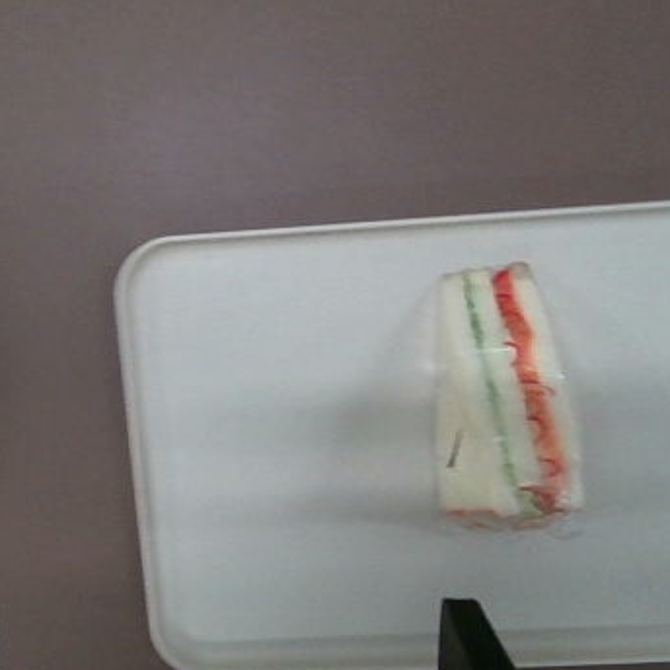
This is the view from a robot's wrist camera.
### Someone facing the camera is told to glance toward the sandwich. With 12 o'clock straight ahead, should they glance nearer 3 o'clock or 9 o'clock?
9 o'clock

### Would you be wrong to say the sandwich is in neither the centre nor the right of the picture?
yes

